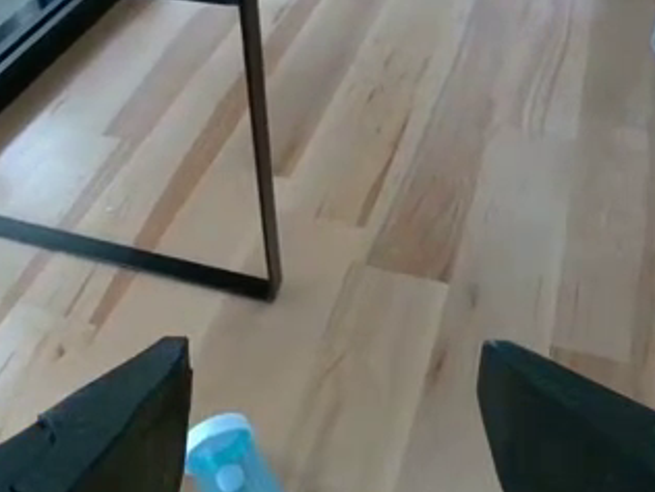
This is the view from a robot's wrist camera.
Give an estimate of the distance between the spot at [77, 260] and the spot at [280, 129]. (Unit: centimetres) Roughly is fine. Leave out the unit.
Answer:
13
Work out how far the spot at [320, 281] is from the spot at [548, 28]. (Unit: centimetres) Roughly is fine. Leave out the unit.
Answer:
25
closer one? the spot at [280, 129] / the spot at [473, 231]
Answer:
spot at [473, 231]
